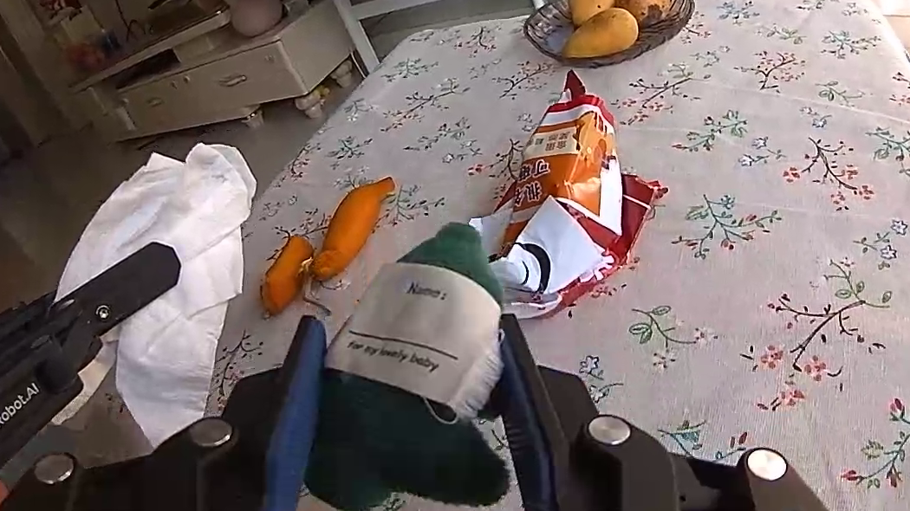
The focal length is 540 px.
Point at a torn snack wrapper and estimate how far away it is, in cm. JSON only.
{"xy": [568, 220], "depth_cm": 21.4}
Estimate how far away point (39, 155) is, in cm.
349.9
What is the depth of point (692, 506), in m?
0.062
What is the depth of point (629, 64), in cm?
37.0
